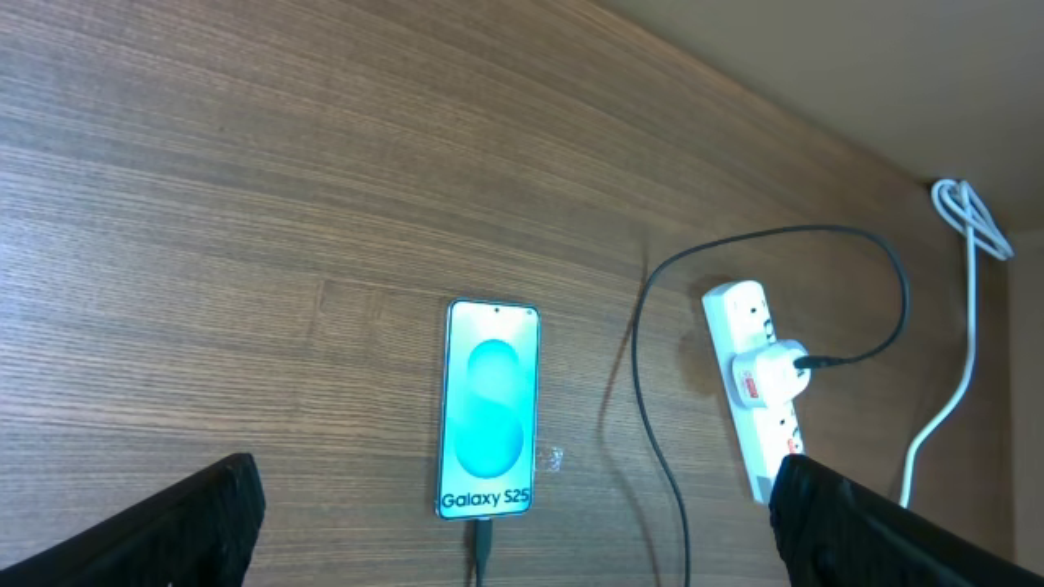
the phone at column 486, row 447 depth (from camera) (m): 0.36
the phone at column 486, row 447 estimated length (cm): 15
